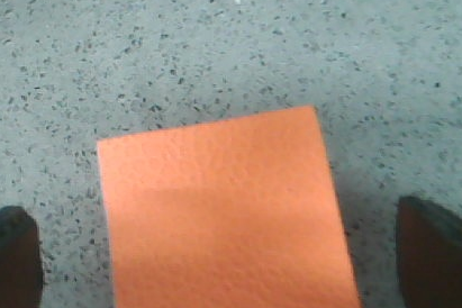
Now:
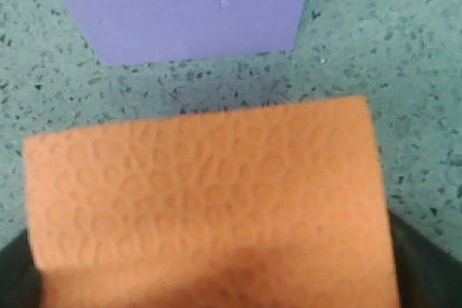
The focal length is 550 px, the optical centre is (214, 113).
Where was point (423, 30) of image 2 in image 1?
out of view
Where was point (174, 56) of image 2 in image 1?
out of view
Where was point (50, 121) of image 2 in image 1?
out of view
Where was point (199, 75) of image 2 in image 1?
out of view
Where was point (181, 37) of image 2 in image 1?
out of view
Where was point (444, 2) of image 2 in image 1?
[17, 45]
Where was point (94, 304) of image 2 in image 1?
out of view
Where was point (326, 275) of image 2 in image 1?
out of view
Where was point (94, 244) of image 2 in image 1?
out of view
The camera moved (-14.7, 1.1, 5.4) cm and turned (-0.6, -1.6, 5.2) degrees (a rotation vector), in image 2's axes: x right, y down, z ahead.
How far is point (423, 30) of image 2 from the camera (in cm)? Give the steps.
Match in image 1: out of view, so can't triangulate
Depth: about 16.9 cm
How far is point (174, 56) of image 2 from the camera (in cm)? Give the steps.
Match in image 1: out of view, so can't triangulate
Depth: about 16.7 cm
